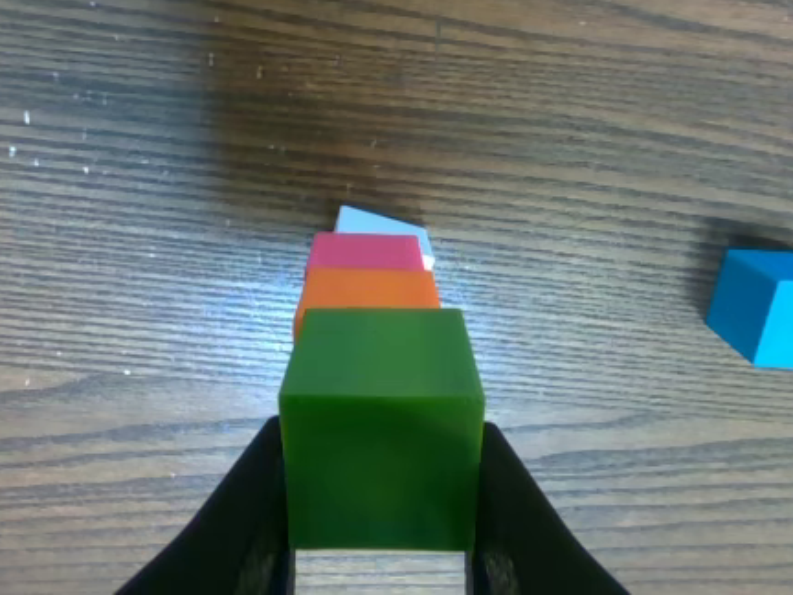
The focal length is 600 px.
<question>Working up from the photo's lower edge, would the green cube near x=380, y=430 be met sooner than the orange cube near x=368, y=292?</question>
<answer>Yes.</answer>
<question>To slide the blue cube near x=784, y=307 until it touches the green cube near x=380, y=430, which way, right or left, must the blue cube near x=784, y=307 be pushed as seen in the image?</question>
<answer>Left.</answer>
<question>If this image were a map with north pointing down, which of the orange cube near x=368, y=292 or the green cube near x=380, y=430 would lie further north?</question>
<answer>The green cube.</answer>
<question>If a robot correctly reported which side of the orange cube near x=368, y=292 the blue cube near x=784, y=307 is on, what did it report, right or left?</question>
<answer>Right.</answer>
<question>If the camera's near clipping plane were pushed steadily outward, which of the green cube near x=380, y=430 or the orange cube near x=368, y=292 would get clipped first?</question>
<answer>The green cube.</answer>
